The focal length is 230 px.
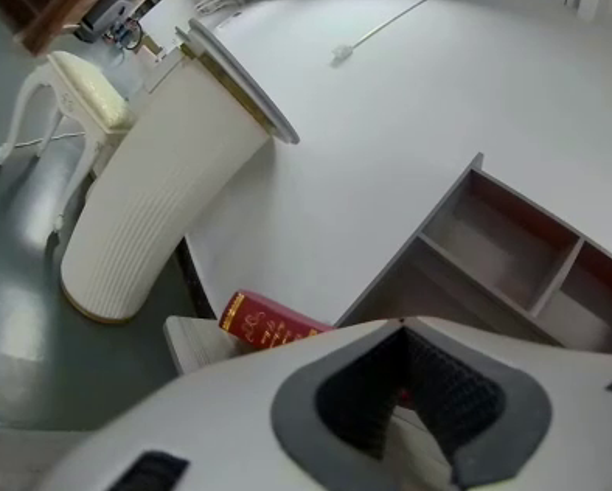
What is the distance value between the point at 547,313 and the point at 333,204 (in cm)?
66.9

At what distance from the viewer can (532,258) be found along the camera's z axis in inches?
15.20

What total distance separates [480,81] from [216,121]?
0.89 meters

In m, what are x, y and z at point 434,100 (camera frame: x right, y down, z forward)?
(0.434, -0.526, 0.649)

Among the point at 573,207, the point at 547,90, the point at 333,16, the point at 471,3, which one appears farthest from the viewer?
the point at 333,16

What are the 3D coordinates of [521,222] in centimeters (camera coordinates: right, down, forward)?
(50.5, -3.6, 40.3)

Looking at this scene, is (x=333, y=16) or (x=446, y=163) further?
(x=333, y=16)

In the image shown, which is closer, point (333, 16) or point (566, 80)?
point (566, 80)

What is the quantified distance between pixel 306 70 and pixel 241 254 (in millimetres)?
1000

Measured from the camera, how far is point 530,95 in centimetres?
44.9

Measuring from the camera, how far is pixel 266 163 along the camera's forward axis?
97.0 centimetres

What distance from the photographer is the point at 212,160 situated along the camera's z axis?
517mm

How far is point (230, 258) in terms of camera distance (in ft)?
2.99

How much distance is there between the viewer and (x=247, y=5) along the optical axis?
263.7cm

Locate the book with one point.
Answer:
[271,322]

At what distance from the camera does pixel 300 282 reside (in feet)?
2.38

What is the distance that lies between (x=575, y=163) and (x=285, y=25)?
2.27 m

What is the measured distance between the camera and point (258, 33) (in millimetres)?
1729
